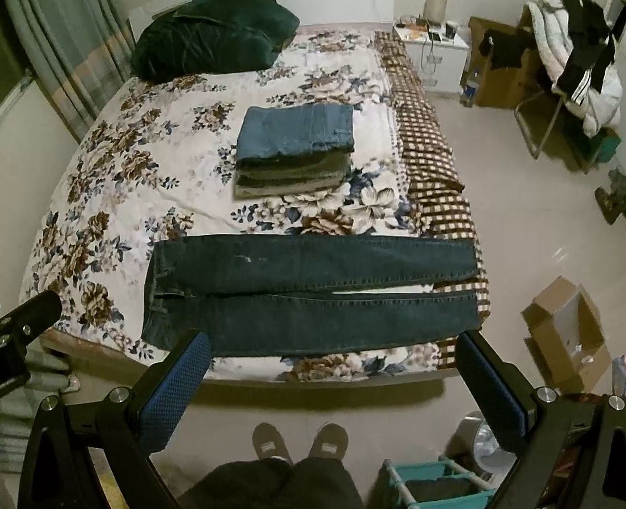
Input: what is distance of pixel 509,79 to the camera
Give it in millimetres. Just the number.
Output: 1428
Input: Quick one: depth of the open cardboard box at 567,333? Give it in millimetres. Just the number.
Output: 893
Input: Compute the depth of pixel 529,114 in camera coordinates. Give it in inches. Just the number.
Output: 64.3
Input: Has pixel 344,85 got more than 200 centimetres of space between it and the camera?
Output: no
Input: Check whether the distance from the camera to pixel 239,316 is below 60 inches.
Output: yes
